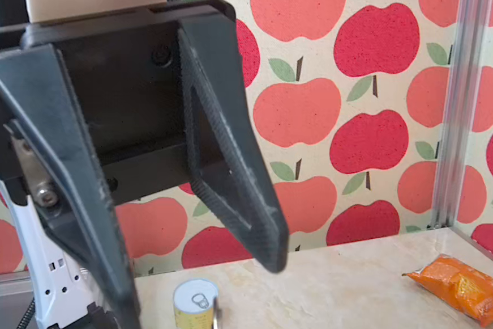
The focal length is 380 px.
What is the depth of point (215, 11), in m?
0.150
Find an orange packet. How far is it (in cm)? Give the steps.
Pixel: (469, 289)
Opposite edges: (452, 307), (474, 268)
Apparent span = sqrt((474 - 452)^2 + (307 - 268)^2) = 45 px
Physical span ≈ 7.6 cm
Depth = focal length * physical span / apparent span = 380 * 7.6 / 45 = 64.2 cm
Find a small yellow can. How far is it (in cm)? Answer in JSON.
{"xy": [194, 296], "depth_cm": 61.9}
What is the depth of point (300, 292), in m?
0.696
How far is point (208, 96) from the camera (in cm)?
11.9
